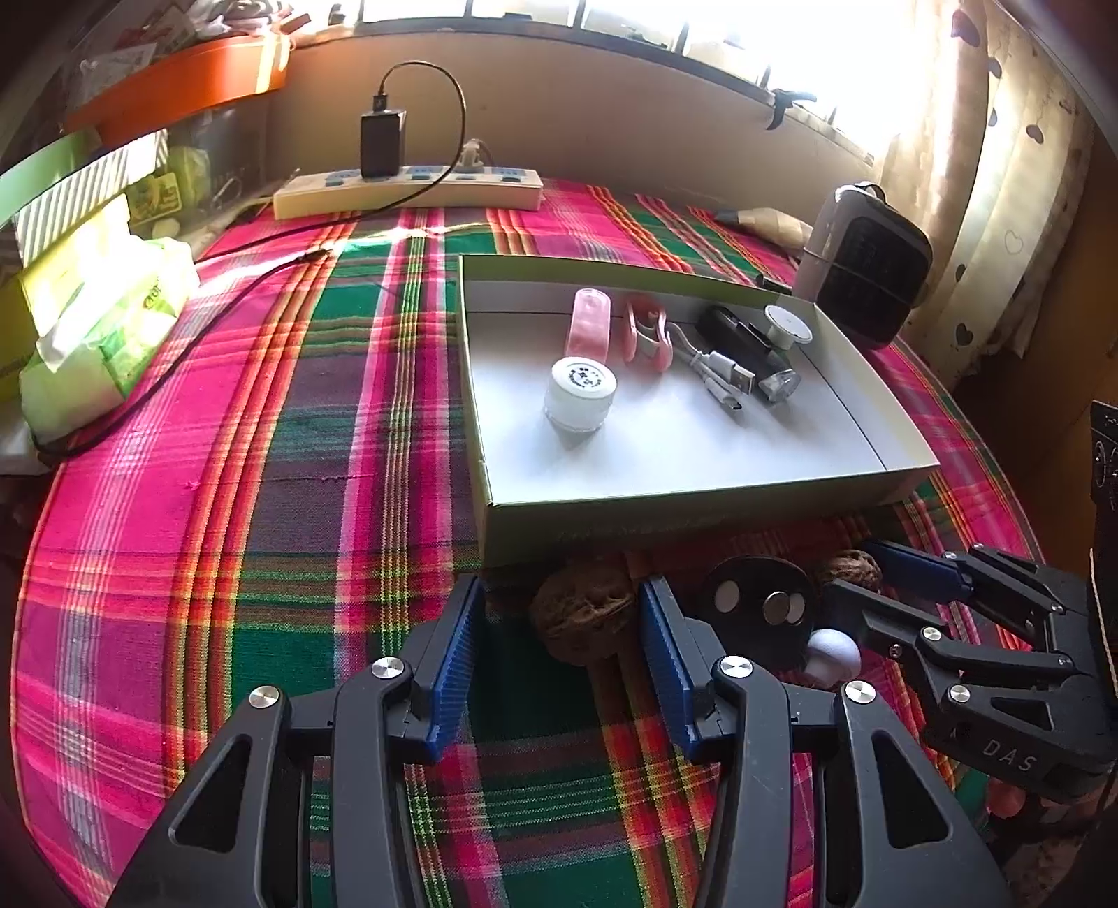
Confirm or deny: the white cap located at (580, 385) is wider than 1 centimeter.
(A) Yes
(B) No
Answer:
A
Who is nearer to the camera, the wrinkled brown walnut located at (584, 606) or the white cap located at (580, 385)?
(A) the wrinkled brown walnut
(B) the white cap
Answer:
A
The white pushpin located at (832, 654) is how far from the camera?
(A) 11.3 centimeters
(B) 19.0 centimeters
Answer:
A
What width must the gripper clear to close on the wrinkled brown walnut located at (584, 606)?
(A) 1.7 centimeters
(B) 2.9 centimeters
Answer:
B
